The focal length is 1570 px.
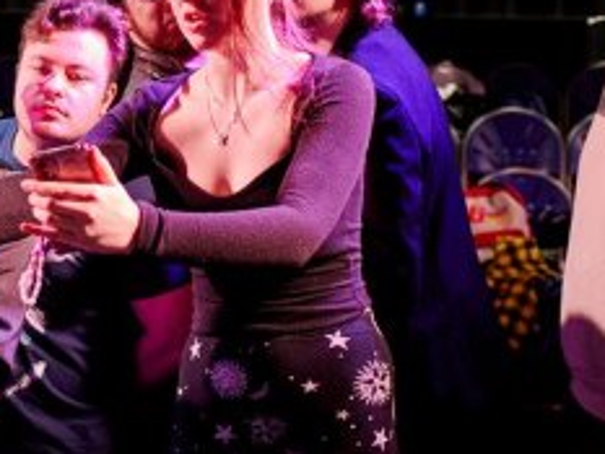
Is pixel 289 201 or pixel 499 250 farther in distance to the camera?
pixel 499 250

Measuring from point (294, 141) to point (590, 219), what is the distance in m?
0.76

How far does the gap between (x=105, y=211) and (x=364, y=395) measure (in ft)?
1.59

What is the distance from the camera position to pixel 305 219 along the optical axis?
2024mm

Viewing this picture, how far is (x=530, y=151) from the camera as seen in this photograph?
29.3 feet

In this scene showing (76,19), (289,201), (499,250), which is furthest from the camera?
(499,250)

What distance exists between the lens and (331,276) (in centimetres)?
214

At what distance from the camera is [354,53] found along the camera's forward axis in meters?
2.77

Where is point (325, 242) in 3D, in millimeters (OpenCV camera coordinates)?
(30, 21, 2129)

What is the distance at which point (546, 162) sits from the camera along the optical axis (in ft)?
29.1

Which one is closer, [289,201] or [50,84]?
[289,201]

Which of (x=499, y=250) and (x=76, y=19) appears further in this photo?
(x=499, y=250)

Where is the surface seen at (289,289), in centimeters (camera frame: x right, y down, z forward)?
(-2, 8, 211)

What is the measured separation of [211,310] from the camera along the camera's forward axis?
2140 mm

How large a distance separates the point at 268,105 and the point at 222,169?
109 millimetres

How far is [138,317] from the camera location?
2855 mm

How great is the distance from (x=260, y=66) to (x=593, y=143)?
0.83m

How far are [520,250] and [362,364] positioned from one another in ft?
7.99

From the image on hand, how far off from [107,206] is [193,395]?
1.29 feet

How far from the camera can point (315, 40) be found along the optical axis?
278cm

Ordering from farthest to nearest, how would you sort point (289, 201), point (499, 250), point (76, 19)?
point (499, 250)
point (76, 19)
point (289, 201)

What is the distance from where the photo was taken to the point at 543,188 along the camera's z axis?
24.8ft

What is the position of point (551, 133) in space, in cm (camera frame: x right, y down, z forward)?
(138, -53, 893)
